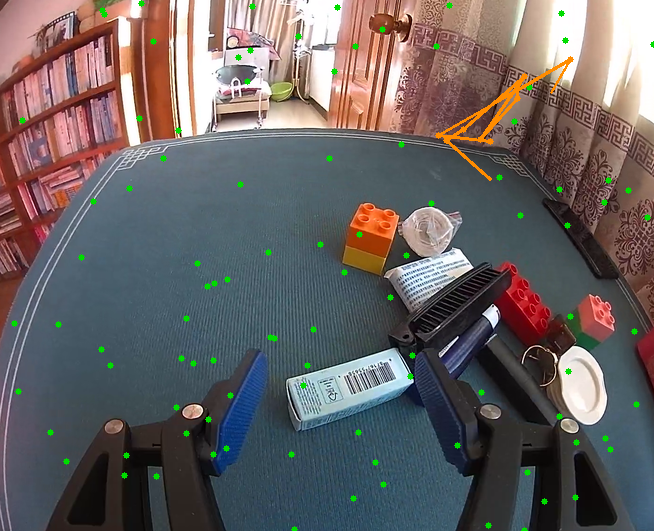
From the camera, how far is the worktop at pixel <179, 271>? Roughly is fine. Somewhere near 21 centimetres.
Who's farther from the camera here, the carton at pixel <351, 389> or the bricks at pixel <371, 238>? The bricks is more distant.
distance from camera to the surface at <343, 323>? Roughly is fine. Roughly 19 centimetres from the viewpoint.
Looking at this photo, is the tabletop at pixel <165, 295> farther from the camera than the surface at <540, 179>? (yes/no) No.
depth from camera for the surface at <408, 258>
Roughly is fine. Close to 24 centimetres.
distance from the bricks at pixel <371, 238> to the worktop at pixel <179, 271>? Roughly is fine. Best guess: 15 centimetres.
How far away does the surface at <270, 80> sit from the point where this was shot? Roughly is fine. 375 centimetres.
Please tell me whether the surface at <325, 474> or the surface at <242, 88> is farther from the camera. The surface at <242, 88> is farther.
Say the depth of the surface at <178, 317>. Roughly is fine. Its depth is about 18 centimetres.
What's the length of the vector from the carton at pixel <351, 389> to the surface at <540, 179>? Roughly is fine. 55 centimetres
